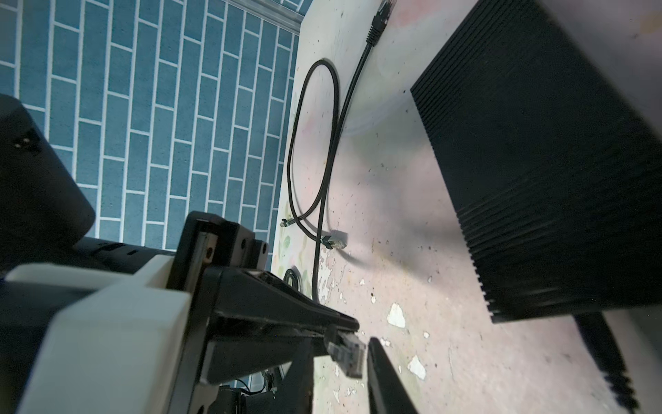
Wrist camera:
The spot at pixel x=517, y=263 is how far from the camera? 0.094 m
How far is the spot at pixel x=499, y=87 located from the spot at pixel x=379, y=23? 0.193 m
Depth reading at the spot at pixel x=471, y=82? 0.120 m
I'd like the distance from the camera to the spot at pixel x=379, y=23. 0.244 m
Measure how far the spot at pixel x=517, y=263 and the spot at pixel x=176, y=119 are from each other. 0.676 m
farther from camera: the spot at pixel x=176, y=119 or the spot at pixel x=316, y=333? the spot at pixel x=176, y=119
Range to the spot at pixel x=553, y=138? 0.088 m
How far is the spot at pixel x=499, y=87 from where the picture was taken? 0.107 m
